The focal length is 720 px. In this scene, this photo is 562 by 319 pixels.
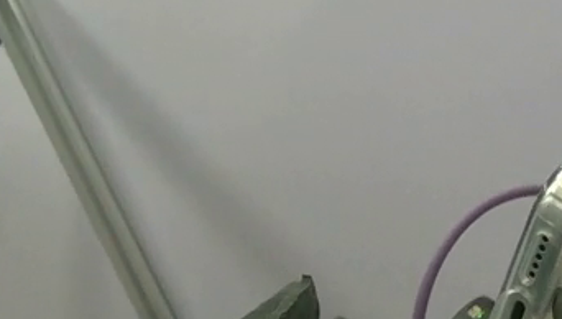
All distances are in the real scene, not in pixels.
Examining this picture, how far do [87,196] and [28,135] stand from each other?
0.279 meters

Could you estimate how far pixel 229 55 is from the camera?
0.810 metres

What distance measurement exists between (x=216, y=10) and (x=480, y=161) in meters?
0.332

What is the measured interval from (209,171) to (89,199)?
0.132 metres

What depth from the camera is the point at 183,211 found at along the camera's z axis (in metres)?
0.846

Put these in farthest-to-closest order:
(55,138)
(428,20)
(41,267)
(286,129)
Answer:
1. (41,267)
2. (55,138)
3. (286,129)
4. (428,20)

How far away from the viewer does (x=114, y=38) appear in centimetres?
84.8

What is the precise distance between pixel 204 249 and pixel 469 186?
1.001 ft

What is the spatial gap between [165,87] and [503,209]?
396 millimetres

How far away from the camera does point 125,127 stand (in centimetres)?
85.6

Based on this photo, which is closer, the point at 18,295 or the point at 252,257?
the point at 252,257

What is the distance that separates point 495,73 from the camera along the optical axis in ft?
2.378

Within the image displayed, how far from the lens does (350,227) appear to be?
2.589 ft

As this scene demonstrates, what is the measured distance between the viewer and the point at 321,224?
0.799 m

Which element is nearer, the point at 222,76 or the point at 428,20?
the point at 428,20

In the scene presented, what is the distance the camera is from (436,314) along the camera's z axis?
0.770 m

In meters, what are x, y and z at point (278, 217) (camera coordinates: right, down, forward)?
(0.001, 0.064, 0.813)

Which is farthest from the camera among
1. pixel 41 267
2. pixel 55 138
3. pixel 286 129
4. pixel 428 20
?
pixel 41 267

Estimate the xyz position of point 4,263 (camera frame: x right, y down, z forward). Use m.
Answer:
(-0.377, 0.145, 1.121)

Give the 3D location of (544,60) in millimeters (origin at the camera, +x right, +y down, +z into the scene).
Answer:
(274, -104, 708)

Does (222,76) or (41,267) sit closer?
(222,76)

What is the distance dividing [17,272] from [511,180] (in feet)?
2.385

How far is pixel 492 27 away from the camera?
0.721m
